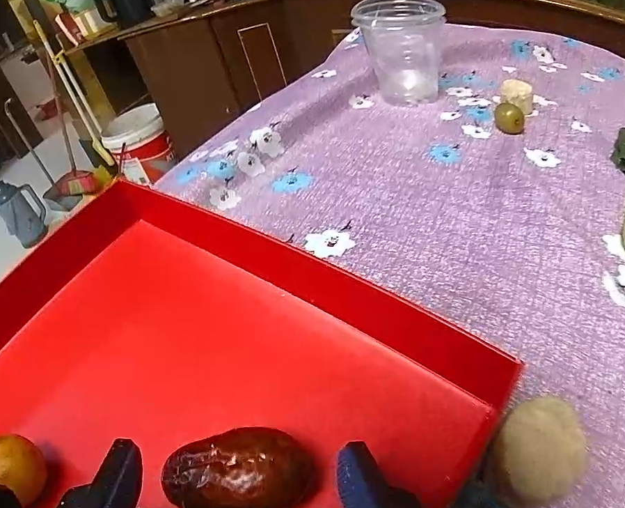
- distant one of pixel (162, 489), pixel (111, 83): Pixel (111, 83).
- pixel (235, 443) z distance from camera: 12.5 centimeters.
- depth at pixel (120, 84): 181.4 centimeters.
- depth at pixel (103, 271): 23.1 centimeters.
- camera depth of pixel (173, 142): 170.1 centimeters.
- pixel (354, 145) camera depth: 30.9 centimeters.
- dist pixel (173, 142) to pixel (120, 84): 49.8 centimeters.
